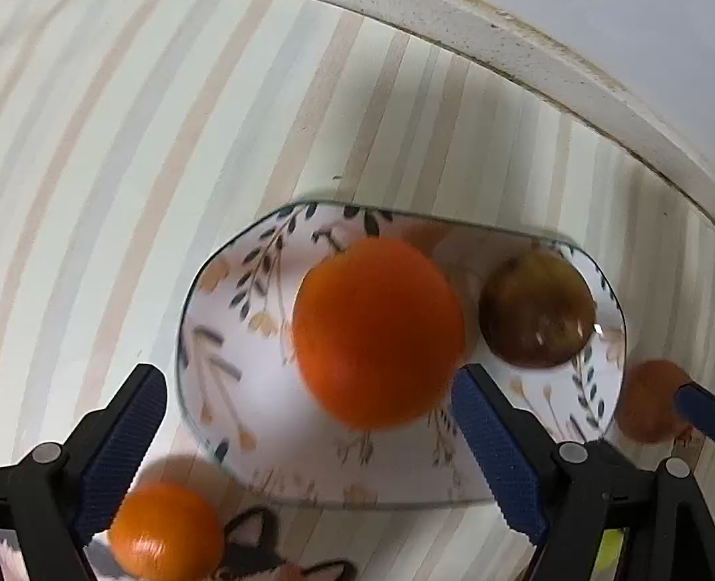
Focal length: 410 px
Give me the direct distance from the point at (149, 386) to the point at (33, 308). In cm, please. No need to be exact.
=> 17 cm.
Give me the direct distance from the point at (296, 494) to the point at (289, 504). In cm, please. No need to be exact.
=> 3 cm.
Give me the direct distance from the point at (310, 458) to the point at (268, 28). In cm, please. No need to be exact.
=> 27 cm.
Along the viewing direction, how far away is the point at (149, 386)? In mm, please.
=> 96 mm.
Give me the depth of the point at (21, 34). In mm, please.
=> 188 mm.
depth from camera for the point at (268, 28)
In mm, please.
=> 228 mm.
